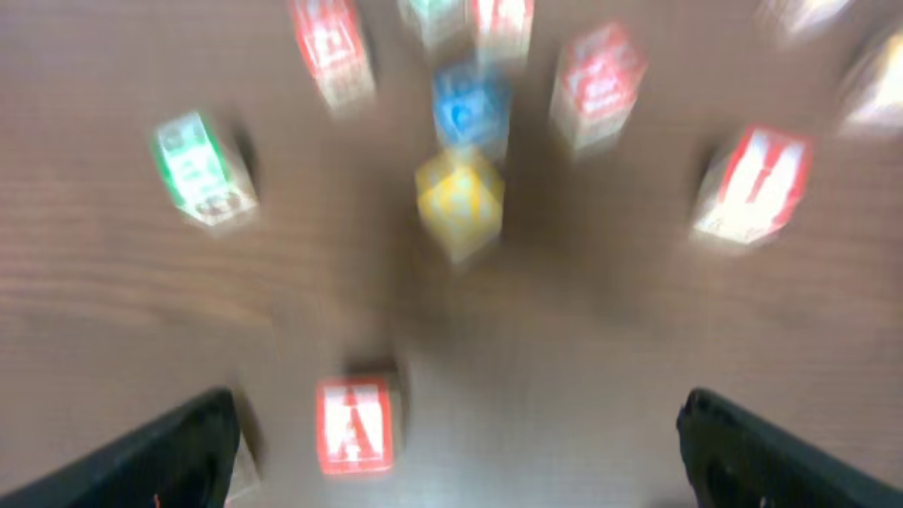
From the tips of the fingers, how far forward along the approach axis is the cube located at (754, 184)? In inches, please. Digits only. 5
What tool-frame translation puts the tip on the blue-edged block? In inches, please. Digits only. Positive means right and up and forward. [0, 2, 7]
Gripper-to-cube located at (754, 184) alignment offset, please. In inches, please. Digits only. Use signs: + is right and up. [5, 0]
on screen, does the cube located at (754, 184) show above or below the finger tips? above
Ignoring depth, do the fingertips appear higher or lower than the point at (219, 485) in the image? higher
